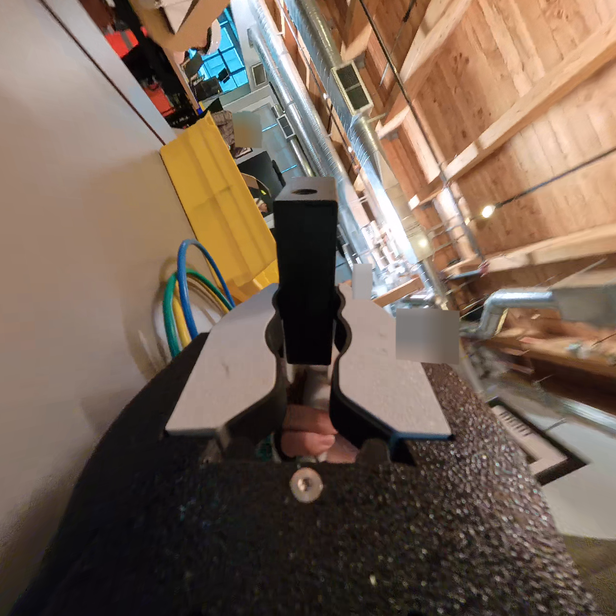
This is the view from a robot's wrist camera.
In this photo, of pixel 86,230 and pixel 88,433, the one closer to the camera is pixel 88,433.
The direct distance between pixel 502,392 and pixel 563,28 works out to 390 cm.
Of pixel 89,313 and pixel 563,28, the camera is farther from pixel 563,28.
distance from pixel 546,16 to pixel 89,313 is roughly 345 cm
